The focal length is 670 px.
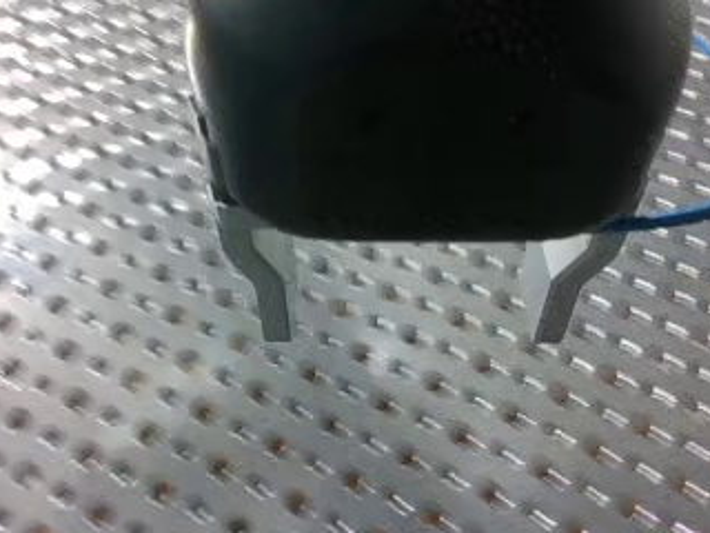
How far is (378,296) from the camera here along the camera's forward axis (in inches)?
10.22

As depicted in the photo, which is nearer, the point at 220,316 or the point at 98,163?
the point at 220,316

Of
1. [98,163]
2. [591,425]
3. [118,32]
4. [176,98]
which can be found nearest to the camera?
[591,425]

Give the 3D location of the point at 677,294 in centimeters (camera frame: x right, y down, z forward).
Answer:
(12.4, 1.1, 25.9)

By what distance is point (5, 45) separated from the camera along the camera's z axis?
338 millimetres

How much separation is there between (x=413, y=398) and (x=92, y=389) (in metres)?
0.115

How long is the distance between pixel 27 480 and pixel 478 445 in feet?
0.495

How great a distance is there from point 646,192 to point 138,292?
0.212 m

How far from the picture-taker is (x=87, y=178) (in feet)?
0.962

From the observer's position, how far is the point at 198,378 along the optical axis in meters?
0.242

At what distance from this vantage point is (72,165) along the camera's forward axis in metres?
0.297

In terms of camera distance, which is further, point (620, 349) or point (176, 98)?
point (176, 98)

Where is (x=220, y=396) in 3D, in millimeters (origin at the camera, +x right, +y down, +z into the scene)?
(-48, 46, 239)

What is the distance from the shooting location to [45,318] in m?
0.257

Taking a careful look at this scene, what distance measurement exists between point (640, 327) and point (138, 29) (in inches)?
10.76

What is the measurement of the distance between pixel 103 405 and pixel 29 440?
0.026 metres

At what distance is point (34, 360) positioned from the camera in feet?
0.812

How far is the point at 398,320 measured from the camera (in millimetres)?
254

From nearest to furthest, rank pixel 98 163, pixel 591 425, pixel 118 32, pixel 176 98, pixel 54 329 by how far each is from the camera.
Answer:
pixel 591 425, pixel 54 329, pixel 98 163, pixel 176 98, pixel 118 32

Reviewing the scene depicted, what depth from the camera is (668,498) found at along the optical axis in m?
0.216

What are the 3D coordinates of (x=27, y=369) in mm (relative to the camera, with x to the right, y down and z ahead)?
(-118, 37, 246)

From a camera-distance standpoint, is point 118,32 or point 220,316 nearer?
point 220,316

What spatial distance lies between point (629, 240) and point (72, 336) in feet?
0.721
